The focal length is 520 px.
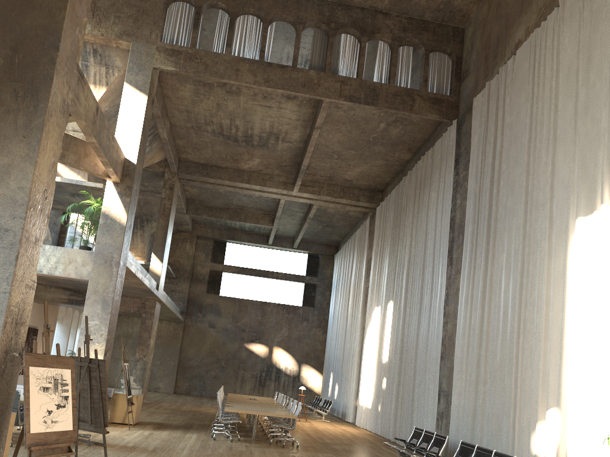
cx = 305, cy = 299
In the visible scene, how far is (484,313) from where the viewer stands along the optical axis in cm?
1070

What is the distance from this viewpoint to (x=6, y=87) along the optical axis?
5.63m

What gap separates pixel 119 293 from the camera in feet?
41.4

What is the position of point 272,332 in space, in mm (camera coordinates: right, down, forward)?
(-1819, 1858, 29338)

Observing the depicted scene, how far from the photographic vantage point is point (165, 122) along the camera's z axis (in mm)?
16569

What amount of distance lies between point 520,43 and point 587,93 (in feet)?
11.6

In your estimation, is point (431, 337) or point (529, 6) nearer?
point (529, 6)

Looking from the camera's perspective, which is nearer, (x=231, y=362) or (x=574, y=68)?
(x=574, y=68)

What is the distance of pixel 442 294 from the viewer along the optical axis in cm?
1305

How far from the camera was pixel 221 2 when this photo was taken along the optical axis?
13.5m

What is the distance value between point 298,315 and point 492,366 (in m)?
20.0

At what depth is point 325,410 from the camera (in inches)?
837

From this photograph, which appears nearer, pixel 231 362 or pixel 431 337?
pixel 431 337

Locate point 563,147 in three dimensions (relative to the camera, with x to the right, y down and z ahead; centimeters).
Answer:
(424, -248, 858)

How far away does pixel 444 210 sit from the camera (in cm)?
1353

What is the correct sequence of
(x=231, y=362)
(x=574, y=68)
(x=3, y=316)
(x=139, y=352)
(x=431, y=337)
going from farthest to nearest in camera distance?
(x=231, y=362)
(x=139, y=352)
(x=431, y=337)
(x=574, y=68)
(x=3, y=316)

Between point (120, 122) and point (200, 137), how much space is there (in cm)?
553

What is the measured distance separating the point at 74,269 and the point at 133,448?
5.14m

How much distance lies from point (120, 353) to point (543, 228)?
23.8 m

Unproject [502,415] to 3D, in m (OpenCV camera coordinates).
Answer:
(3.56, 2.09, 9.45)

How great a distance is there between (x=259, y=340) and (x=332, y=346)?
4502mm

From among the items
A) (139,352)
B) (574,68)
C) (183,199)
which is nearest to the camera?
(574,68)

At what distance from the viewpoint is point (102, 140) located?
10.6 metres
